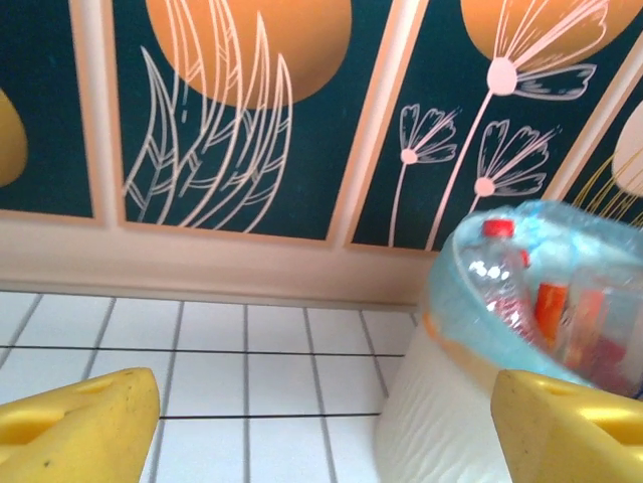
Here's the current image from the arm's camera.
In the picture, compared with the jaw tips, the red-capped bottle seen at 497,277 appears higher.
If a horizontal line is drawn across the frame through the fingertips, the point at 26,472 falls below it.
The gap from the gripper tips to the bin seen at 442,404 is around 28 cm.
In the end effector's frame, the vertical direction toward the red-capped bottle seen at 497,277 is down.
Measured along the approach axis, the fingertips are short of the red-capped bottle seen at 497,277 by 24 cm.
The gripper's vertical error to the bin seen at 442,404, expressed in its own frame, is 20 cm down.
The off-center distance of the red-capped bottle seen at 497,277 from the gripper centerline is 16 cm right.
